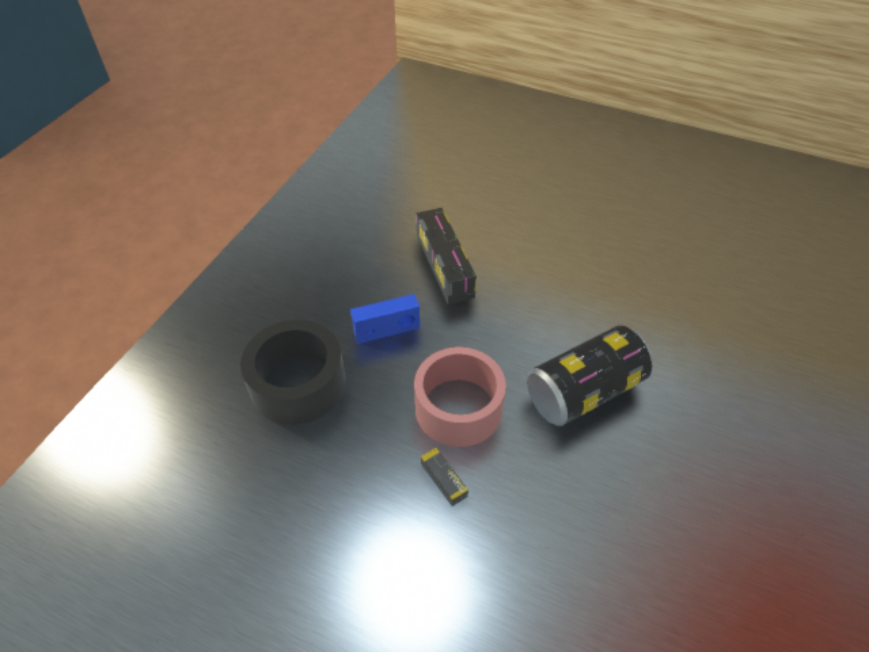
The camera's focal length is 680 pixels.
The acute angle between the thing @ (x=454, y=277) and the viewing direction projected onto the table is 18°.
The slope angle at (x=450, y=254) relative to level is 0°.
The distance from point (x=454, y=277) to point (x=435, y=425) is 19.8 centimeters.
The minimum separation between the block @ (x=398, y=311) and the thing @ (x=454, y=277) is 4.3 centimeters.
